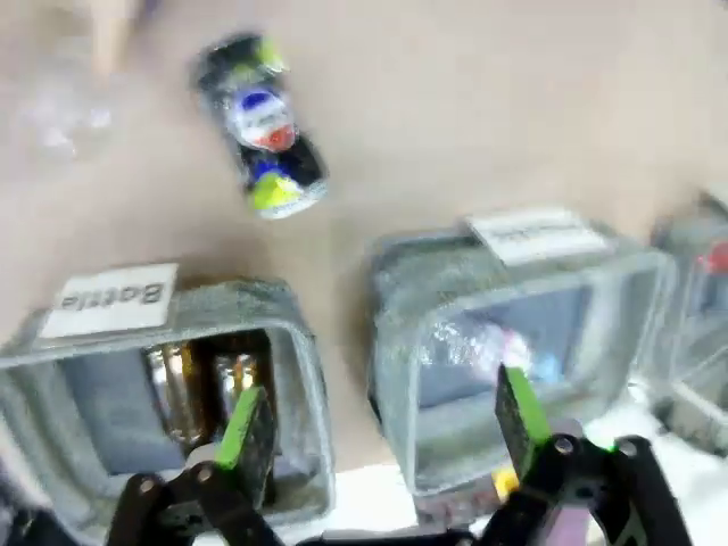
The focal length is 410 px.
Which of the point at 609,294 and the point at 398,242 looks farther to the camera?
the point at 609,294

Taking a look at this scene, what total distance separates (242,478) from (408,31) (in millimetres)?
330

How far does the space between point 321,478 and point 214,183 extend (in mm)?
293

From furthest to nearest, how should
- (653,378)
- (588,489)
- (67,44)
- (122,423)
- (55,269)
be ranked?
1. (653,378)
2. (122,423)
3. (55,269)
4. (67,44)
5. (588,489)

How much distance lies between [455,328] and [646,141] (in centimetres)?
32.1

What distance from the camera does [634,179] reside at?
0.397m

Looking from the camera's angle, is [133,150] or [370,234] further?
[370,234]

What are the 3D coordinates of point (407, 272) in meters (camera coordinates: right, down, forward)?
(0.033, -0.005, 0.313)

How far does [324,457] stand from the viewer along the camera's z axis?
32.4cm

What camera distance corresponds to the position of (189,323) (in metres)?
0.264

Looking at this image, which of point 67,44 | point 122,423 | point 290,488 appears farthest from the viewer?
point 290,488

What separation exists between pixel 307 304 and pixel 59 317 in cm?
21.0

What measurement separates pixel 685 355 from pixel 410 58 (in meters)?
0.582

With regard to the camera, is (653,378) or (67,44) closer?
(67,44)

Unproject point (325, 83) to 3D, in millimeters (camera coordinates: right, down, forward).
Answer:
(-30, -153, 297)

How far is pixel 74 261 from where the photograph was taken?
0.960 ft

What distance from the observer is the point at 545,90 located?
1.108 feet

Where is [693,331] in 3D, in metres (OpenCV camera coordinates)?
(0.539, 0.086, 0.519)

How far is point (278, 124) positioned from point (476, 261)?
0.176 m

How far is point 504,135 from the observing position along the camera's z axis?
0.345 metres

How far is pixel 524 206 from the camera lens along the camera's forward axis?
375 millimetres

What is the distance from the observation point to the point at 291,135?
0.266m

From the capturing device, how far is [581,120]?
14.05 inches
